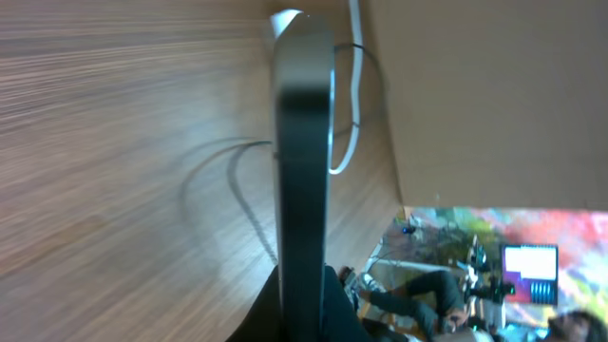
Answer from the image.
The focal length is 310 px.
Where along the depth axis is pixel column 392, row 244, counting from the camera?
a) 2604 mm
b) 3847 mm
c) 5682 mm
a

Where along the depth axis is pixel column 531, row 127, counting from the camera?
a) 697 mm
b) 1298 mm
a

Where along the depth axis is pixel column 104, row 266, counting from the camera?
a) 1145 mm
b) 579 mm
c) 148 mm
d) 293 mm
d

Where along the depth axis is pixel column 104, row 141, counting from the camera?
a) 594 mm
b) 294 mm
b

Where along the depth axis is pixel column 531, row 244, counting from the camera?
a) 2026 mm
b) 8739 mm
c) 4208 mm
a

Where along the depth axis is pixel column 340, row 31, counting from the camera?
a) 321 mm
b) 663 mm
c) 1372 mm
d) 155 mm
b

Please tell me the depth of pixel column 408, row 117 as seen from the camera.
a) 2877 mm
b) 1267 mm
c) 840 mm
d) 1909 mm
c

